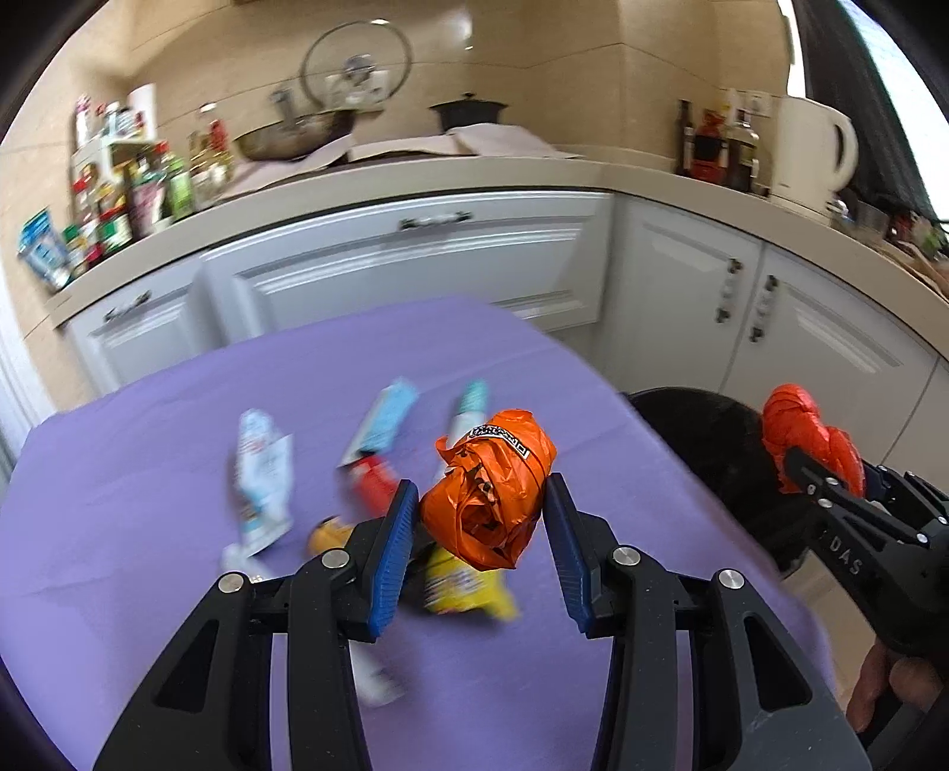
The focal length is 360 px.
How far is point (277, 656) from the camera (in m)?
0.123
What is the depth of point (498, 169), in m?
0.561
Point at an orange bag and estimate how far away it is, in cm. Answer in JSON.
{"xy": [482, 512], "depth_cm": 10.5}
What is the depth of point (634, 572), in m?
0.069
